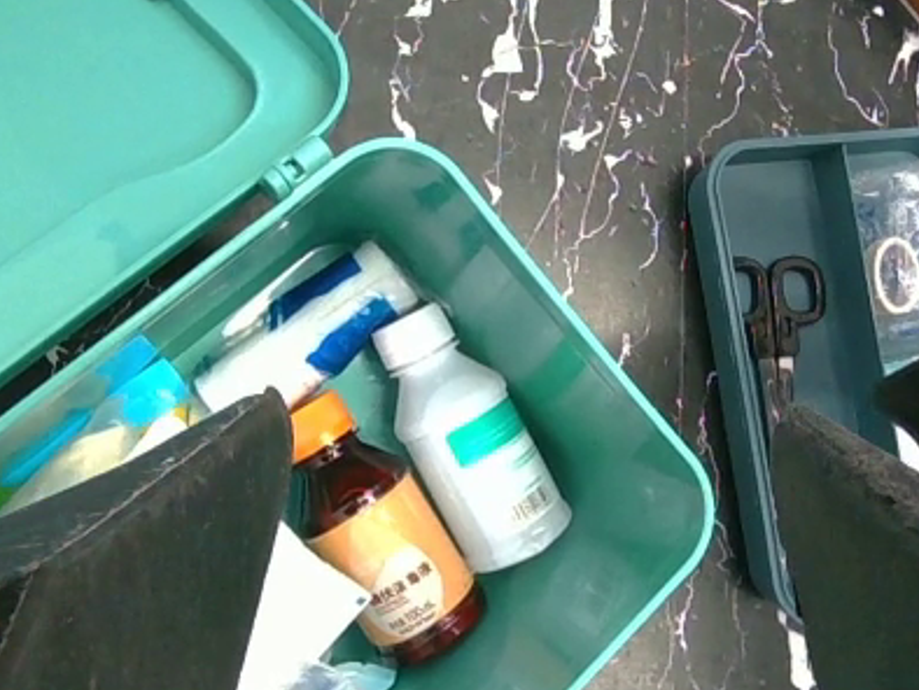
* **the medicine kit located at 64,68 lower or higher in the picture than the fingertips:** Higher
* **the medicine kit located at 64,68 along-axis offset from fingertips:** 5.7 inches
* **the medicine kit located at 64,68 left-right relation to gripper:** Left
